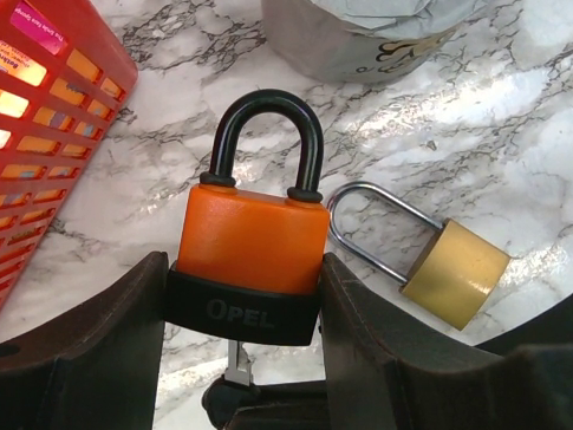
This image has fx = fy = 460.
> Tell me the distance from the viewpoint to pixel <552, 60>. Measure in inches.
It's about 11.7 in away.
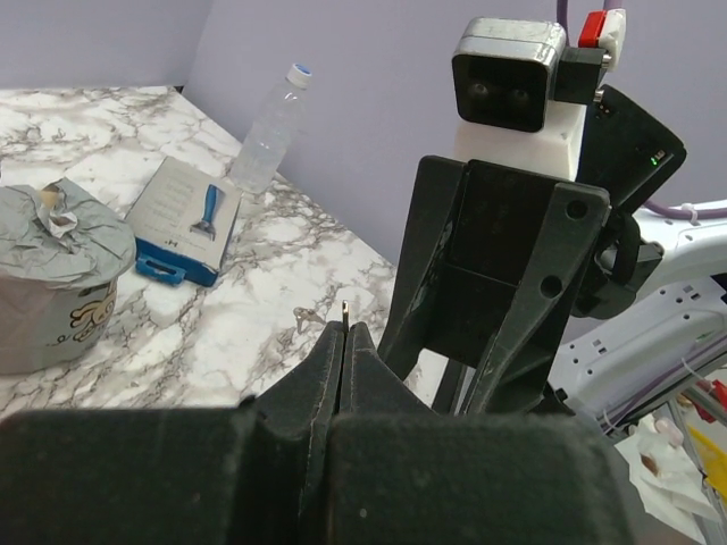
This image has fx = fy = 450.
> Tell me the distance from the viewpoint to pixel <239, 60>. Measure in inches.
It's about 32.4 in away.
